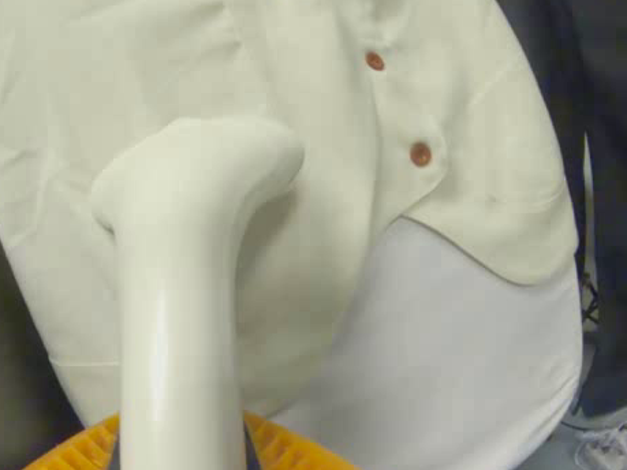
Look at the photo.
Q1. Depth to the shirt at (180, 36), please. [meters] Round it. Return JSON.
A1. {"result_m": 0.24}

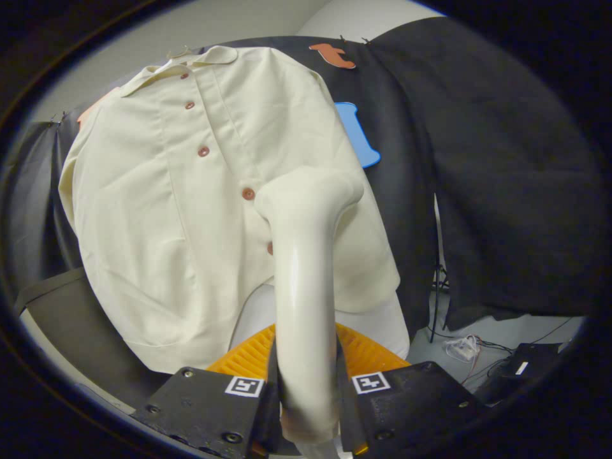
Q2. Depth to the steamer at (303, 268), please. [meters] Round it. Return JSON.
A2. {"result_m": 0.11}

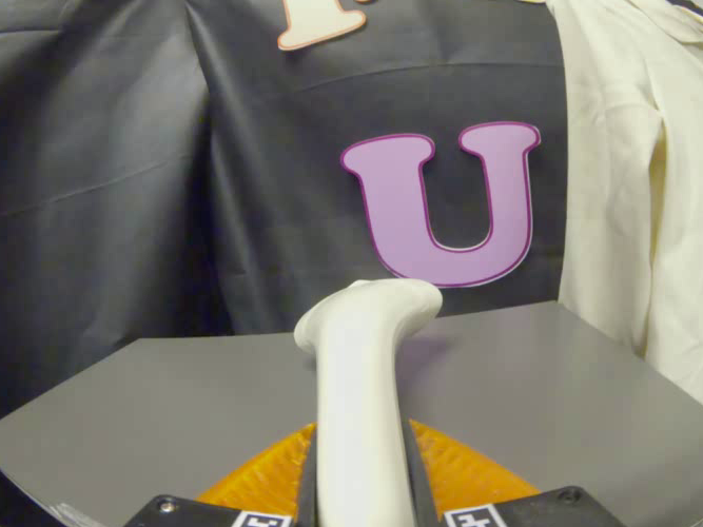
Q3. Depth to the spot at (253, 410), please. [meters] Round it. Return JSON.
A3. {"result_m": 0.20}

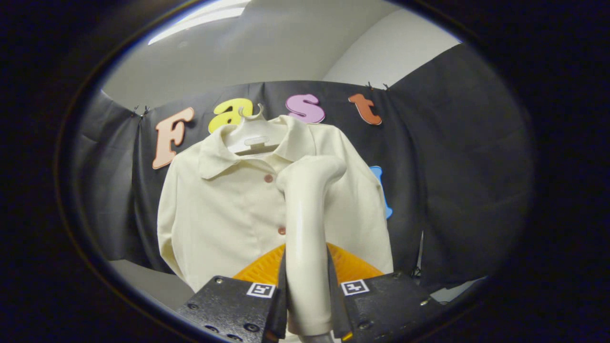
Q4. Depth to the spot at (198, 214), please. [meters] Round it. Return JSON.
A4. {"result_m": 0.19}

